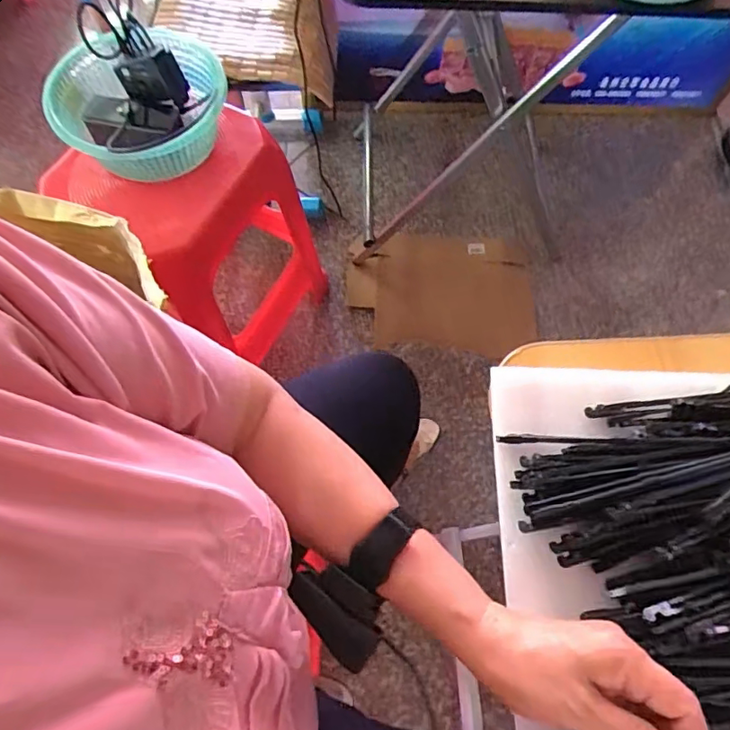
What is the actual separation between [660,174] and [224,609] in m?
1.70

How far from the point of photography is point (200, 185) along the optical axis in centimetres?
80.0

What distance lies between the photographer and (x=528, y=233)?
154.3 centimetres

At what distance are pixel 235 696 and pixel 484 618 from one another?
0.15 m

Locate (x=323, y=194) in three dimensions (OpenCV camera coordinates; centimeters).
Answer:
(-11.0, -44.7, 140.1)

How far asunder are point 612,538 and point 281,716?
228mm

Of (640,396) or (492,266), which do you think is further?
(492,266)

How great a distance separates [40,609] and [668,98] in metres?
1.82

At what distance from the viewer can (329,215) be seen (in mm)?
1391

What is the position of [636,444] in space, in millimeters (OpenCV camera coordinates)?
(194, 57, 382)

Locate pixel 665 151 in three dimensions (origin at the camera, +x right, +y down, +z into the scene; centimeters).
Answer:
(89.0, -63.2, 157.8)

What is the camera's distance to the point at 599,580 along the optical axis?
361mm

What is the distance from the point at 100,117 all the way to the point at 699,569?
0.89 m

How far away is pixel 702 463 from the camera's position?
0.36 m

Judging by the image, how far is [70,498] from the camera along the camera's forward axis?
8.22 inches

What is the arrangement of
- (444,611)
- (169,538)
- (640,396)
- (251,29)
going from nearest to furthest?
(169,538) → (444,611) → (640,396) → (251,29)

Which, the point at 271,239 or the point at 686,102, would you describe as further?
the point at 686,102

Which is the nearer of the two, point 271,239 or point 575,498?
point 575,498

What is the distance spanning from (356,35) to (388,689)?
1.45 metres

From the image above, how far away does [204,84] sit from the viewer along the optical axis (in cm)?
81.4

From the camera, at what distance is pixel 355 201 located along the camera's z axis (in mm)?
1423

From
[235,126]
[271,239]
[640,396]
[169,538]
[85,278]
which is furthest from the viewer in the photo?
[271,239]

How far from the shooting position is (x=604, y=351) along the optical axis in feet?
1.46
